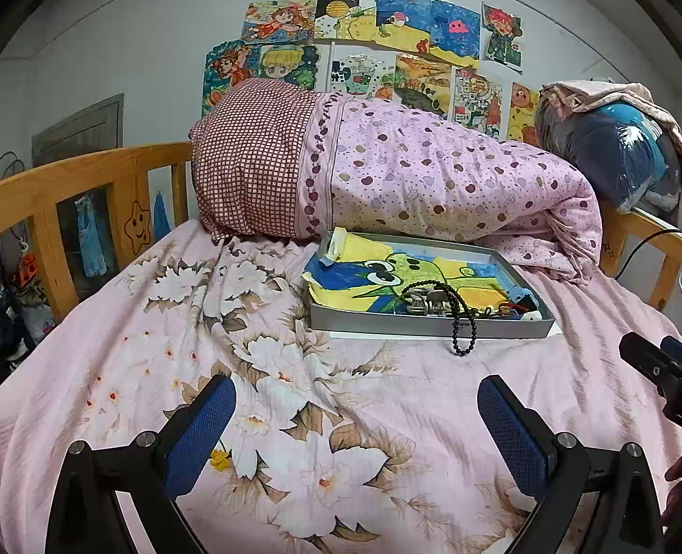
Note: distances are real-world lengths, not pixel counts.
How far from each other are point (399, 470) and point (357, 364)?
0.410ft

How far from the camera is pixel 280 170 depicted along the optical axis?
19.02 inches

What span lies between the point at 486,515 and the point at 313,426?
0.503 feet

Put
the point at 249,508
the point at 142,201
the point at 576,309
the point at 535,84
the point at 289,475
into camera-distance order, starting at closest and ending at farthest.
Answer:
the point at 249,508 < the point at 289,475 < the point at 576,309 < the point at 142,201 < the point at 535,84

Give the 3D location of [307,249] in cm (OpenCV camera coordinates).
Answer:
(-6.2, -5.1, 52.3)

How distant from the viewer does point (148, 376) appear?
22.2cm

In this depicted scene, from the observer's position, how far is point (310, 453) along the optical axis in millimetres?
186

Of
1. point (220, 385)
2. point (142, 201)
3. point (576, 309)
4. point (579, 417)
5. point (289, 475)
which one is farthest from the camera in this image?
point (142, 201)

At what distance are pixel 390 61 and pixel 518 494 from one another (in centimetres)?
133.9

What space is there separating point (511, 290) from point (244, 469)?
1.316 ft

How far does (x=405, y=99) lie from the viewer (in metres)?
1.03

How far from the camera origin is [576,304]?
0.40 meters

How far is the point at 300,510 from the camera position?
0.14m

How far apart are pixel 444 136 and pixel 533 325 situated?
418 mm

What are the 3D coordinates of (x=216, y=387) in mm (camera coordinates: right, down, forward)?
(-46, 39, 93)

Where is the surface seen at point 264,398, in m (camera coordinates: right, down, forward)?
(-0.067, 0.102, 0.224)

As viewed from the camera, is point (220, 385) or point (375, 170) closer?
point (220, 385)

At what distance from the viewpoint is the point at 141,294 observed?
1.074 ft

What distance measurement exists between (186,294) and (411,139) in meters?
0.48

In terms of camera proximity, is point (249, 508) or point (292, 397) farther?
point (292, 397)

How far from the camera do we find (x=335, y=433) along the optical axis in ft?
0.66

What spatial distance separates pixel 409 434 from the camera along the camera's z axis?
0.20 meters
